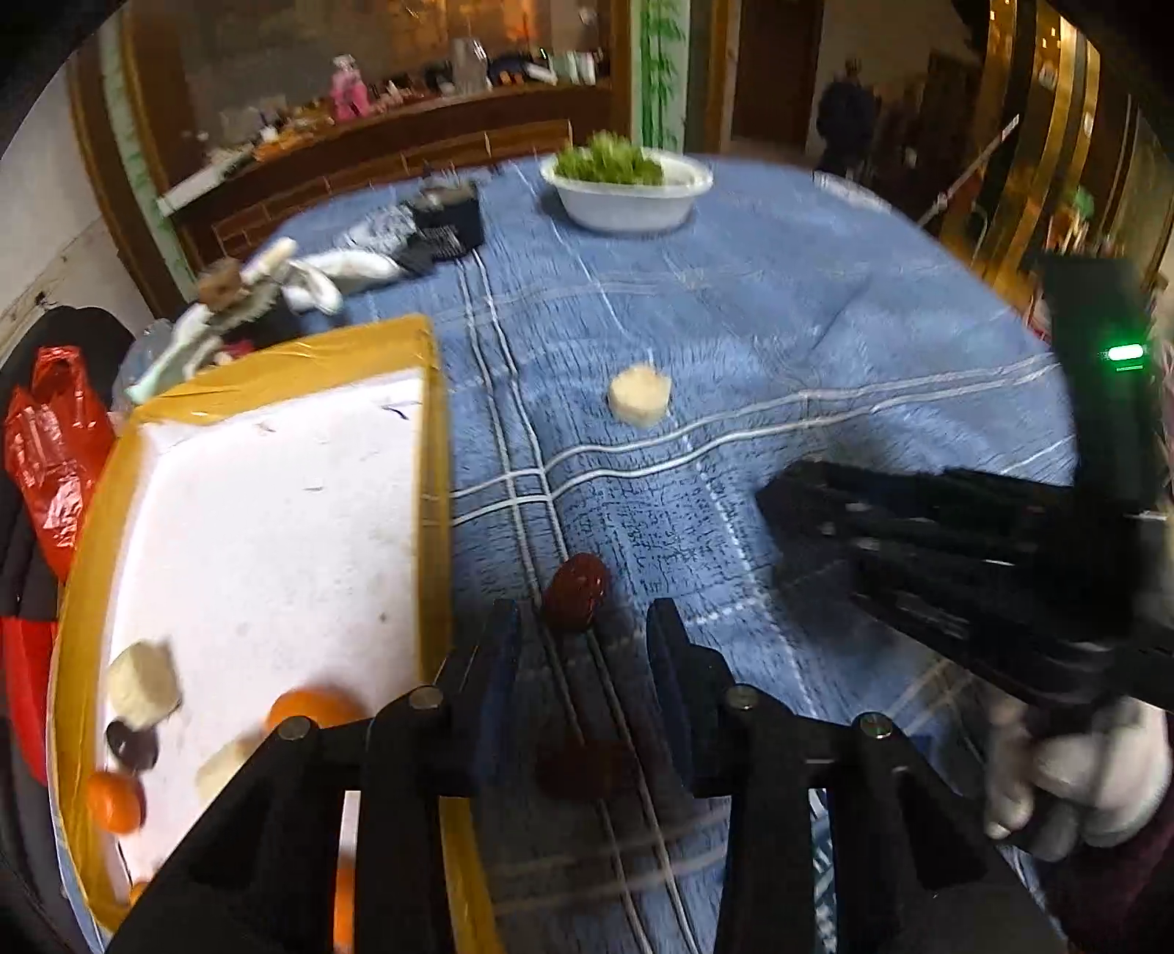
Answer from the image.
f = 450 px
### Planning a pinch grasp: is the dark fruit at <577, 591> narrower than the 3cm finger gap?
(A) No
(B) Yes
B

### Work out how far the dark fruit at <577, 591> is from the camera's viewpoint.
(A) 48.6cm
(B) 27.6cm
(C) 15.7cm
C

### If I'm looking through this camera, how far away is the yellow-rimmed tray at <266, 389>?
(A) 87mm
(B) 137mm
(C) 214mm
C

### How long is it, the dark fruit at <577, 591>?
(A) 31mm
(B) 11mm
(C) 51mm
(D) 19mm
A

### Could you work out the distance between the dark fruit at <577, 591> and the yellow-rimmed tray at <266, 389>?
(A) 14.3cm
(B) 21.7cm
B

